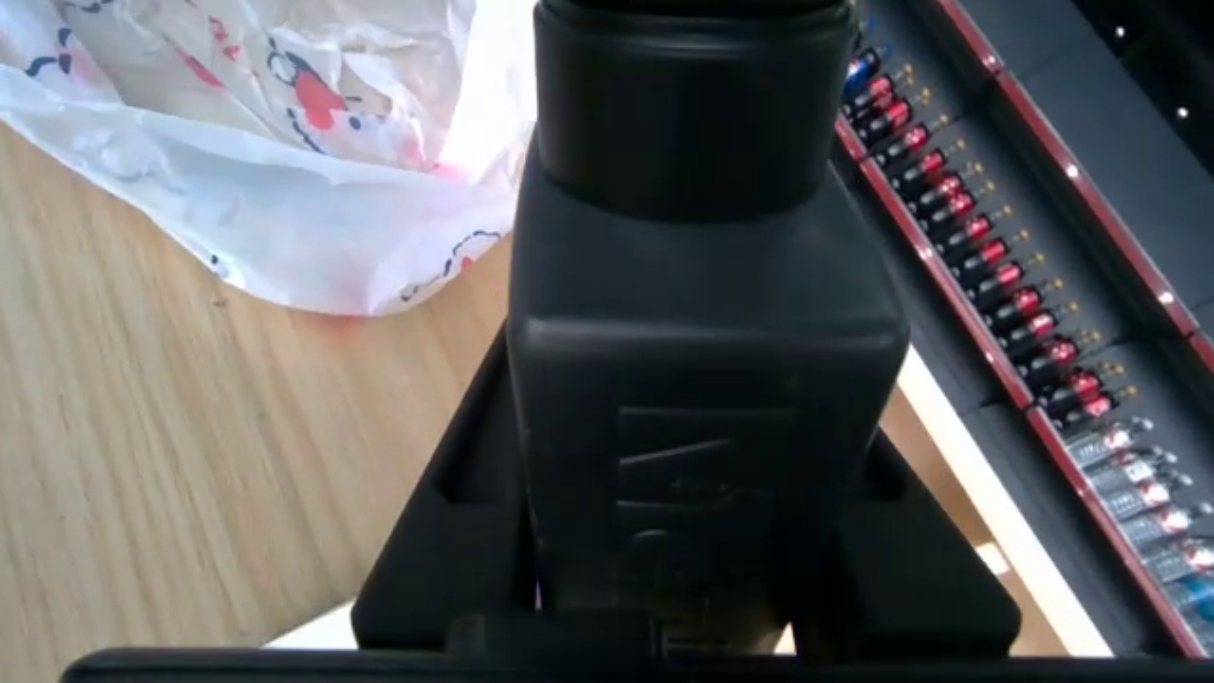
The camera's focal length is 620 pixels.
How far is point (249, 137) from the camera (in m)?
0.203
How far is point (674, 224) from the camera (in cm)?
6.1
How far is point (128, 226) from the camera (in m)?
0.194
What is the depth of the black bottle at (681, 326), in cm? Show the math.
True size ≈ 3.6 cm
Edges: (507, 326), (907, 326)
Apparent size = 907 − 507 = 400 px
Depth = focal length × true size ÷ apparent size = 620 × 3.6 ÷ 400 = 5.6 cm
